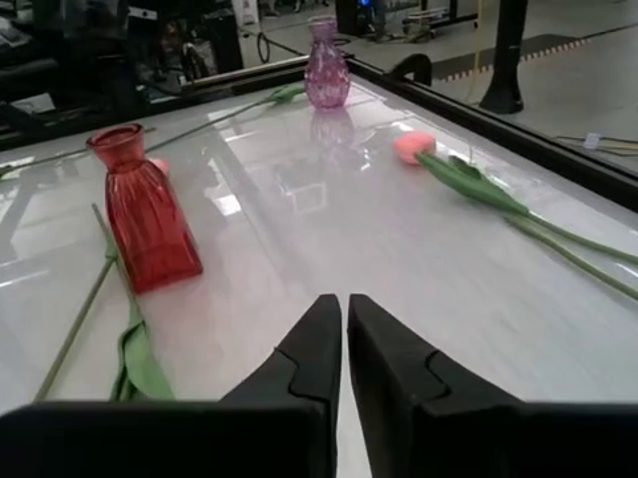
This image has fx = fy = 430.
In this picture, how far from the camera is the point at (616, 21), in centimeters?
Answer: 405.2 cm
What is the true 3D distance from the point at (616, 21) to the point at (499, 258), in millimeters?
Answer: 5000 mm
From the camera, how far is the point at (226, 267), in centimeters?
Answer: 32.3 cm
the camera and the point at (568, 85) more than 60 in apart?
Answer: yep
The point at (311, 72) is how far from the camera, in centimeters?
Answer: 57.0 cm
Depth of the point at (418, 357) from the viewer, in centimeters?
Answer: 7.1 cm
